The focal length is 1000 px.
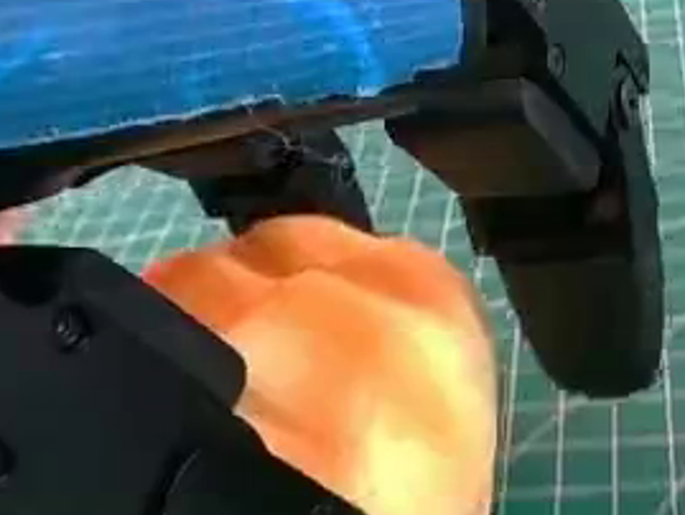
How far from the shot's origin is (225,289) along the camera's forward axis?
14.2cm

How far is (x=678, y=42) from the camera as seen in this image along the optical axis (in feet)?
0.851

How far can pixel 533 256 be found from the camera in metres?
0.146

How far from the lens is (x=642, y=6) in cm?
27.9

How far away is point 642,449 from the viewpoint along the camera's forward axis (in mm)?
165

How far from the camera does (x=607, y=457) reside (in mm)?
166

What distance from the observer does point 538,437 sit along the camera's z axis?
0.572 feet

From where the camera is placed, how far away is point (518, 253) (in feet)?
0.484
